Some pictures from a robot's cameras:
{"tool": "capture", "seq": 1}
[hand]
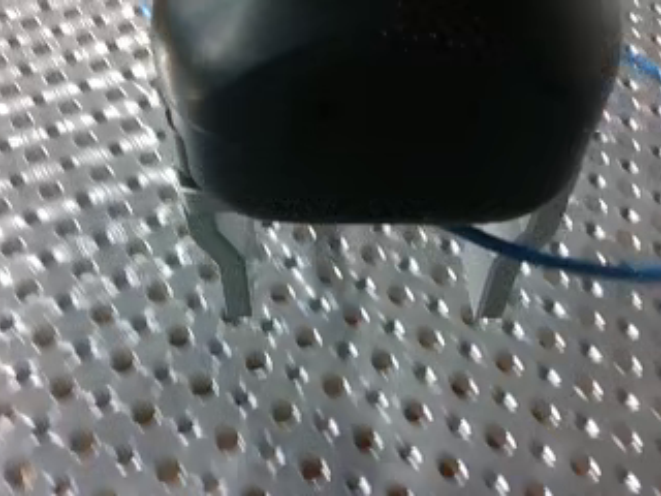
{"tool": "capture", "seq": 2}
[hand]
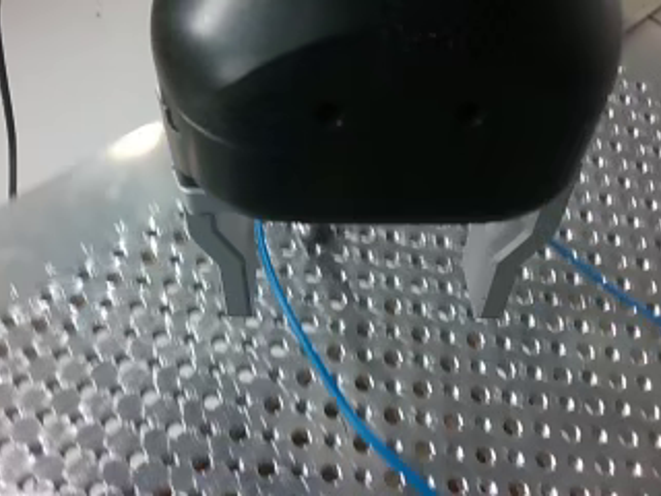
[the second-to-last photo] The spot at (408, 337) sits 0.228 meters from the camera.
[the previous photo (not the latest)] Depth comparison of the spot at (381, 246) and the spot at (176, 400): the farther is the spot at (381, 246).
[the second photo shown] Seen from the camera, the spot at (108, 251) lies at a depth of 0.322 meters.
